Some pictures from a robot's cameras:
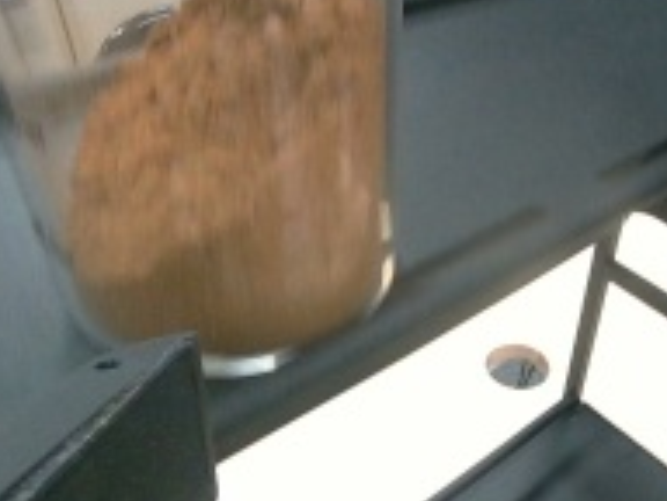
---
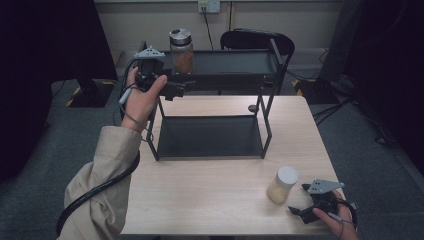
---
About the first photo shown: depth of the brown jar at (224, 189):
135mm
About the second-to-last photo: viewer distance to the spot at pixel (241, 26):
127mm
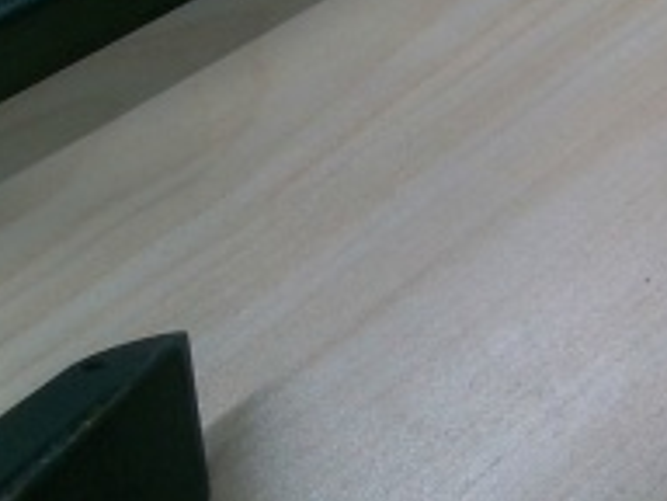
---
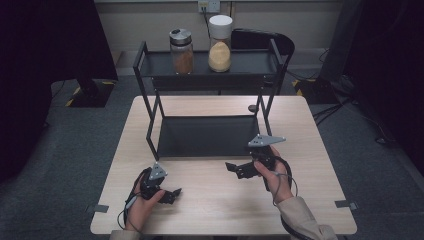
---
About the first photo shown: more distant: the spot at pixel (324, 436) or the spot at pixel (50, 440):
the spot at pixel (324, 436)
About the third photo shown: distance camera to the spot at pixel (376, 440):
121mm
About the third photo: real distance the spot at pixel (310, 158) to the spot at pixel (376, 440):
55mm
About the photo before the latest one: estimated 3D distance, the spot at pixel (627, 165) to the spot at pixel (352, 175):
51mm
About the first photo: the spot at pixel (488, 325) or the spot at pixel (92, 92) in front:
the spot at pixel (92, 92)
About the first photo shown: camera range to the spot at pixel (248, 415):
136mm
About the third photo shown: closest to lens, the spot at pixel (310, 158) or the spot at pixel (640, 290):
the spot at pixel (640, 290)
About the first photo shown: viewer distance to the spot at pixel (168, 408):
85mm
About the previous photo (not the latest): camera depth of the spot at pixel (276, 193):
145mm
